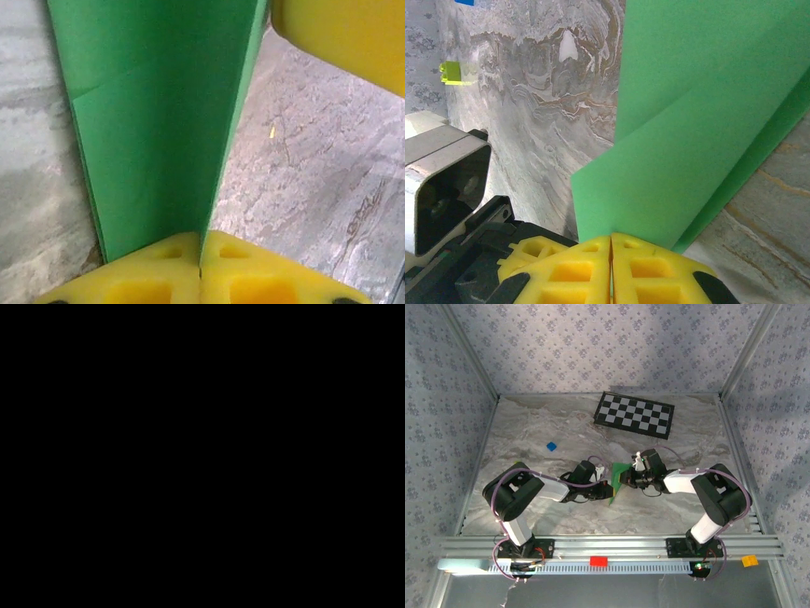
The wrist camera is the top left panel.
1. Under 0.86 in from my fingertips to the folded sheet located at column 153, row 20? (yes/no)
No.
